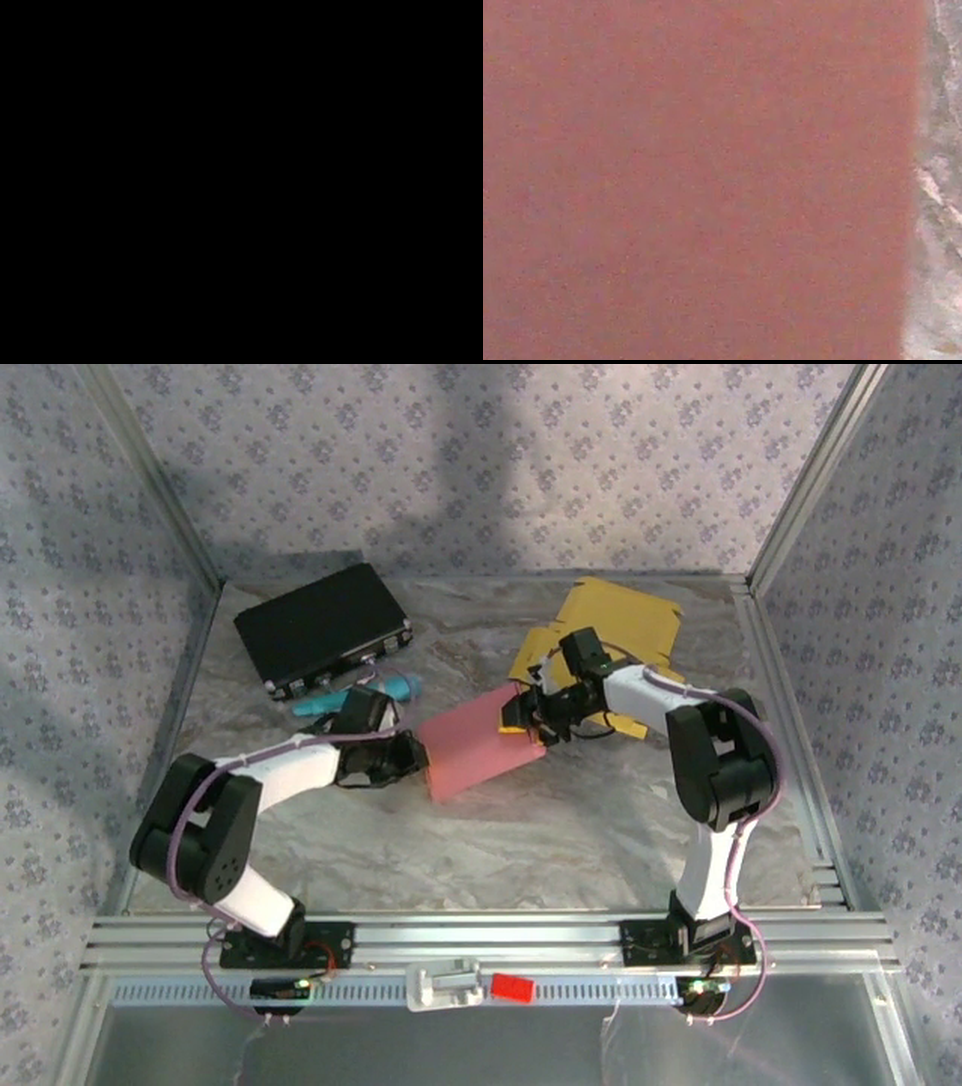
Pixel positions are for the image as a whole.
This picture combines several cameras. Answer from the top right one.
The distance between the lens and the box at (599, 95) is 1.8 inches.
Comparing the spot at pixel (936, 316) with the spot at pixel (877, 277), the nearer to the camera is the spot at pixel (877, 277).
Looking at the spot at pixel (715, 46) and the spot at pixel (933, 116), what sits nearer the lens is the spot at pixel (715, 46).
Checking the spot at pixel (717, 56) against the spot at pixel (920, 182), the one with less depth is the spot at pixel (717, 56).
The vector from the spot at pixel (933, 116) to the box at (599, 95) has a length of 3.8 inches.
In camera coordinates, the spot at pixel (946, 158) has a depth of 5.1 inches.
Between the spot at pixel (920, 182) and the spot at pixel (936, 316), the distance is 1.2 inches.
